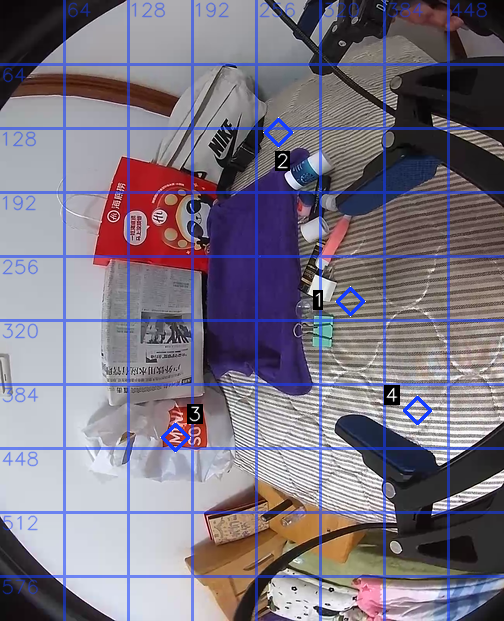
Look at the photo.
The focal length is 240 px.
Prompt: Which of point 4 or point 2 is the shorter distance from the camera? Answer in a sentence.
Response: Comparing how far point 4 and point 2 are from the camera, the nearer is point 4.

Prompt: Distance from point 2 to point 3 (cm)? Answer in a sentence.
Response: Taking depth into account, point 3 and point 2 are 64.9 centimeters apart.

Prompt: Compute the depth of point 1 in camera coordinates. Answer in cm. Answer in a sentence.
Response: Point 1 is at a depth of 29.6 centimeters.

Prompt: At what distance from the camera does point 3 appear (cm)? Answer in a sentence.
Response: The z-distance from the camera to point 3 is 36.6 centimeters.

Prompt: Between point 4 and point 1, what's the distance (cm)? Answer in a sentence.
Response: As the crow flies, point 4 to point 1 is 16.2 centimeters.

